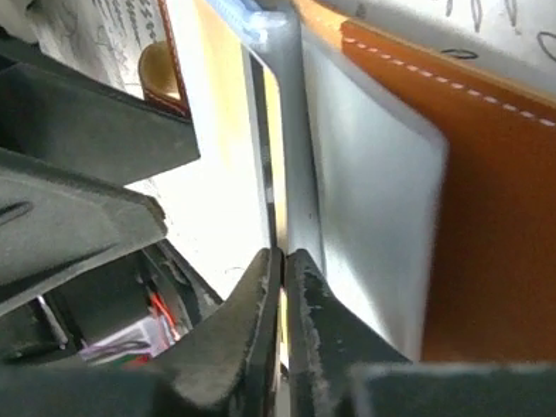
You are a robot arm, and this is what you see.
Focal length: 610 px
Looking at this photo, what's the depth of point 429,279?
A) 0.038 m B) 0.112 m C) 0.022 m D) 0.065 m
B
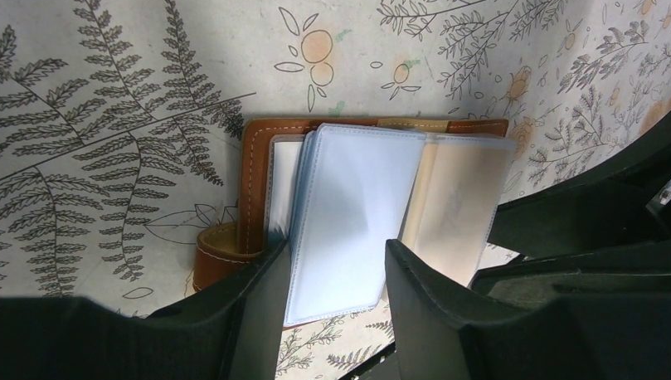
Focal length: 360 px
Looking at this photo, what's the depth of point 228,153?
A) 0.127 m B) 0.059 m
A
